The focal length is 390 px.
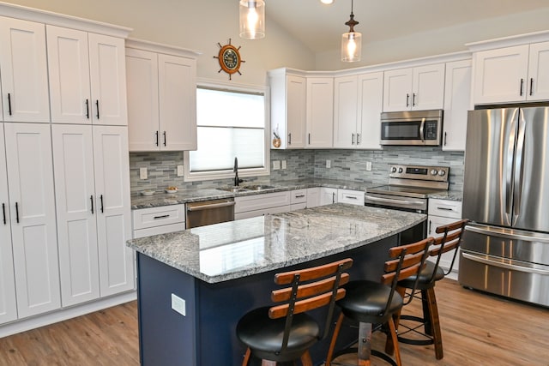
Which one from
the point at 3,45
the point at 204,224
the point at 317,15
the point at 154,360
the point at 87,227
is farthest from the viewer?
the point at 317,15

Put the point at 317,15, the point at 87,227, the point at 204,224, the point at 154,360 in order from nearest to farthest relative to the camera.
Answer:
the point at 154,360 < the point at 87,227 < the point at 204,224 < the point at 317,15

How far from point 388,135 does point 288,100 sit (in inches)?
53.5

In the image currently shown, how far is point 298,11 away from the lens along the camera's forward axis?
4996 millimetres

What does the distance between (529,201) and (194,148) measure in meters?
3.28

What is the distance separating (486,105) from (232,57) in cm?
294

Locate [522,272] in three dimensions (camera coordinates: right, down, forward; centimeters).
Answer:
(225, 81, 353)

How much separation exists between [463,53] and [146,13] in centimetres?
337

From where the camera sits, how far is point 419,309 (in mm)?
3443

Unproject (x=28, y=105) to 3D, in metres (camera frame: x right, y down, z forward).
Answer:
(-1.84, -0.59, 2.93)

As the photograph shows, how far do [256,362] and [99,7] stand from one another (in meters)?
3.49

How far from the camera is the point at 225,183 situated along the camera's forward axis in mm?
4945

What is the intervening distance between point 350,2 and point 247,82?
1.56 meters

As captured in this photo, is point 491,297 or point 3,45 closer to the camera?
point 3,45

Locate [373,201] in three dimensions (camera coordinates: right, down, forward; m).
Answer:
(1.18, 0.21, 4.65)

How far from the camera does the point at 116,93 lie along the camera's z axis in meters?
3.38

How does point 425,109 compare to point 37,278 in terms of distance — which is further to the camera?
point 425,109

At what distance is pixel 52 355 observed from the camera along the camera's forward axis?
107 inches

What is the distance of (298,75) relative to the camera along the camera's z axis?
5234mm

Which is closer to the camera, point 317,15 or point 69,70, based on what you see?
point 69,70

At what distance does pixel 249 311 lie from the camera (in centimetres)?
203

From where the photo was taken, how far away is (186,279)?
6.14 ft

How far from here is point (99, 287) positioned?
3395 millimetres
